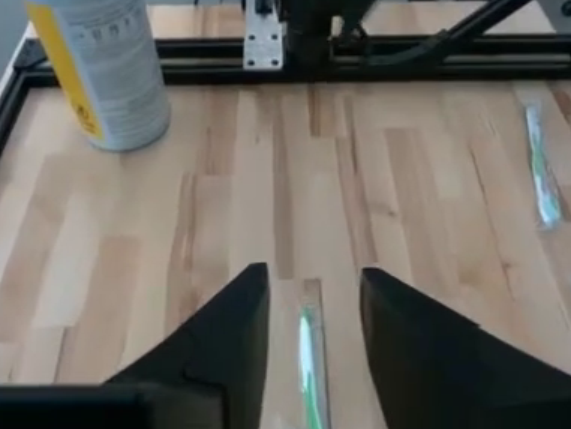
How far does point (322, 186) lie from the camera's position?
1.726ft

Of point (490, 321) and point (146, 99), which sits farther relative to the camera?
point (146, 99)

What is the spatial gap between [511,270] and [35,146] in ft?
1.749

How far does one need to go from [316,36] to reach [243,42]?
11.4cm

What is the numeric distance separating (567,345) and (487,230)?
0.126m

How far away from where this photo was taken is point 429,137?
0.571m

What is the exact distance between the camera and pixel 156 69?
0.519 meters

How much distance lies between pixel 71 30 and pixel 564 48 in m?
0.602

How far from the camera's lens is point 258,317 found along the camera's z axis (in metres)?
0.084

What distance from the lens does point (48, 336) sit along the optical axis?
427 millimetres

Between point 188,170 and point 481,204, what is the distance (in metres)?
0.318

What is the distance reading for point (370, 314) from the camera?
0.098 meters

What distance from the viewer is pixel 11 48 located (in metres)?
2.047

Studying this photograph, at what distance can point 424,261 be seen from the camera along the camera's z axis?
0.475m

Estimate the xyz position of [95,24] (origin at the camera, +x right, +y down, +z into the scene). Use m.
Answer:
(-0.170, -0.169, 0.422)

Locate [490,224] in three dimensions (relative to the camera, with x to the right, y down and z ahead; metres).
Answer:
(0.209, 0.010, 0.502)

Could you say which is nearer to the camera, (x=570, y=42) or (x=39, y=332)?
(x=39, y=332)

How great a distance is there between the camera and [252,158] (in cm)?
54.8

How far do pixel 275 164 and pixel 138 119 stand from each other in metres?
0.158

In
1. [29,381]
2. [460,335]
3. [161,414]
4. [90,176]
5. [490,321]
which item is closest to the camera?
[161,414]

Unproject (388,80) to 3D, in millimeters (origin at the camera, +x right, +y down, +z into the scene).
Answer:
(133, -173, 625)

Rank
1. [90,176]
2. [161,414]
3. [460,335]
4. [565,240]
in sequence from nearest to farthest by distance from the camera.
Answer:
[161,414]
[460,335]
[565,240]
[90,176]

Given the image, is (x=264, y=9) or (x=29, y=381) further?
(x=264, y=9)
